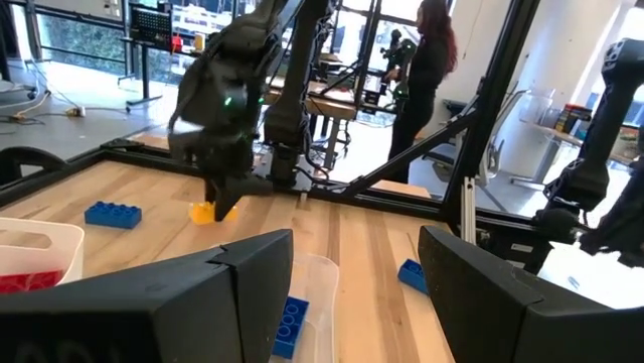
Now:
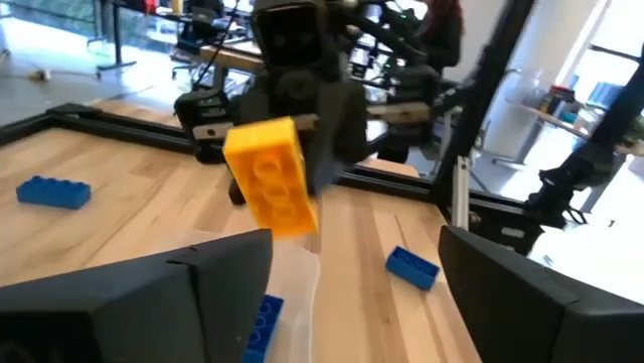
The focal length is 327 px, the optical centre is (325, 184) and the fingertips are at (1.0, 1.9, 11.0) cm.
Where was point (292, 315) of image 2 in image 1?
[316, 315]
